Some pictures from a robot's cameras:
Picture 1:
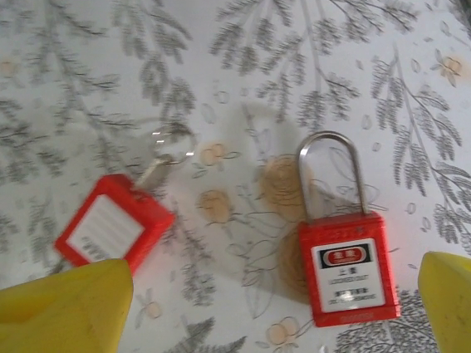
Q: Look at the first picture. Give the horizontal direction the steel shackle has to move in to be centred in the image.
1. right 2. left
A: 2
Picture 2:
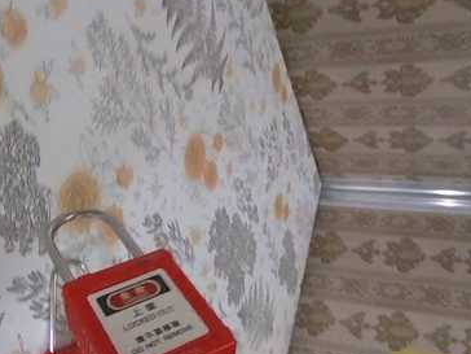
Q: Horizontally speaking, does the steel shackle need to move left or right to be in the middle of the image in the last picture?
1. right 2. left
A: 1
